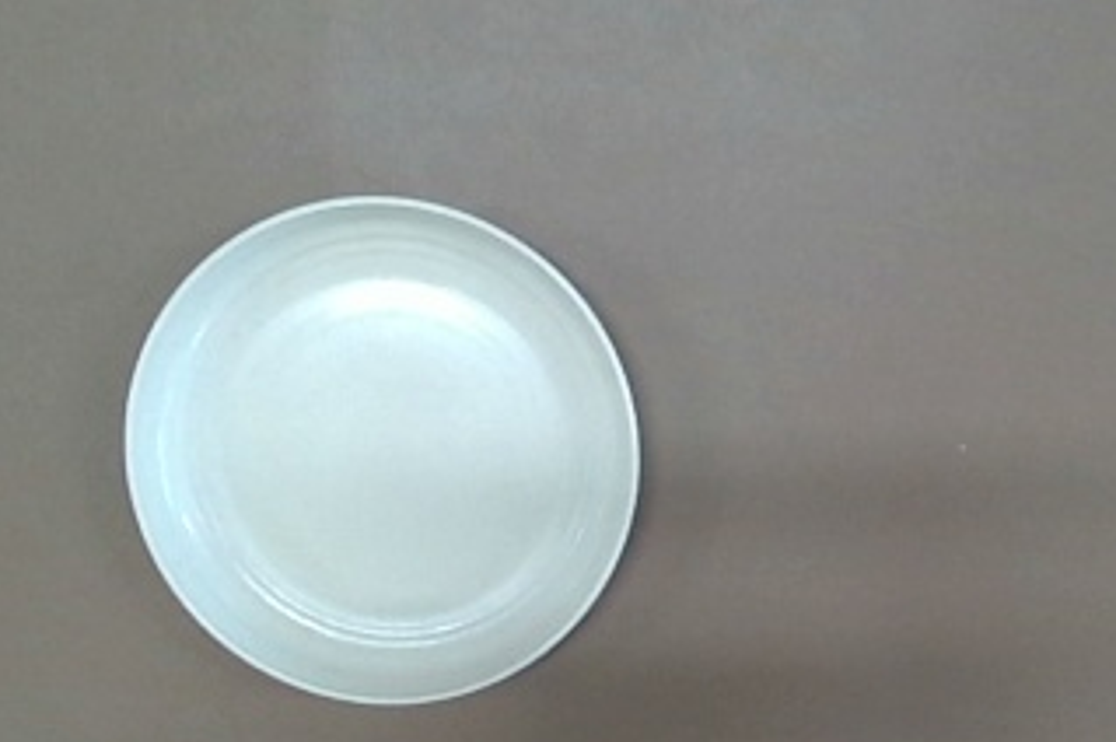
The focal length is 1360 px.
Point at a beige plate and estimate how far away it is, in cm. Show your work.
Position in the image: (383, 449)
Endpoints: (198, 266), (567, 635)
Size in the image = √((567 - 198)² + (635 - 266)²) = 522 px
Actual size ≈ 19.9 cm
Depth = focal length · actual size / size in the image = 1360 · 19.9 / 522 = 51.8 cm
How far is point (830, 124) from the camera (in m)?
0.516
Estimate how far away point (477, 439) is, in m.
0.537
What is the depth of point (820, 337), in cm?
53.1
